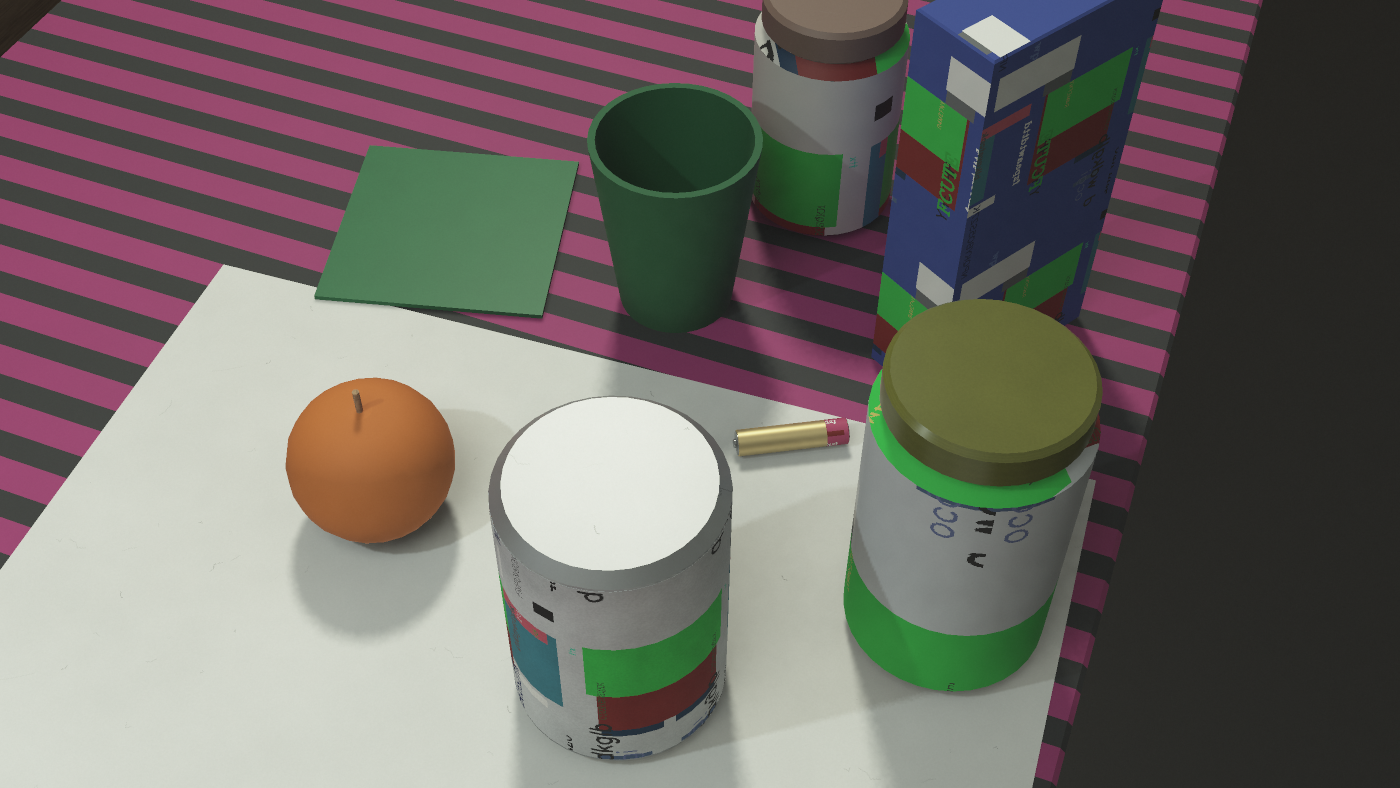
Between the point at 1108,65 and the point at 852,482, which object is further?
the point at 852,482

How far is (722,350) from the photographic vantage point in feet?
2.214

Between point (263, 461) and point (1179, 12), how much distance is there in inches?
19.97

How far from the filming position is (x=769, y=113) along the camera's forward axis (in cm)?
67.6

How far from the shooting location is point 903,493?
49.7 centimetres

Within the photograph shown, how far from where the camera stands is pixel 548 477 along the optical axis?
491 mm

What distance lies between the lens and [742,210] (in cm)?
63.8

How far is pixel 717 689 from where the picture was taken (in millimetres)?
554

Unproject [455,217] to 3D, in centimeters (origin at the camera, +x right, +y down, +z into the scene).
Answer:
(-10.8, -7.8, 72.3)

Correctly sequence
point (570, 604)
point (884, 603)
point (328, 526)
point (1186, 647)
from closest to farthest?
point (570, 604), point (884, 603), point (328, 526), point (1186, 647)

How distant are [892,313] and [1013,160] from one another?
0.311ft

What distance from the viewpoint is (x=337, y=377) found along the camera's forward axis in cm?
66.3

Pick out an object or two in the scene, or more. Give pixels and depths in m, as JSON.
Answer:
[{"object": "can", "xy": [614, 573], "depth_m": 0.470}, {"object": "box", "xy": [1009, 152], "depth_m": 0.564}]

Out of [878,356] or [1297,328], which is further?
[1297,328]

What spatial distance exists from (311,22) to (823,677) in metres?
0.446

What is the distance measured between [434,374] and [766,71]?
0.600 ft

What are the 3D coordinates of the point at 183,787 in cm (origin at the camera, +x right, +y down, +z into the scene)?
(-17.2, 13.1, 54.4)

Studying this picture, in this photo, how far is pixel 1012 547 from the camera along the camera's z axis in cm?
50.0
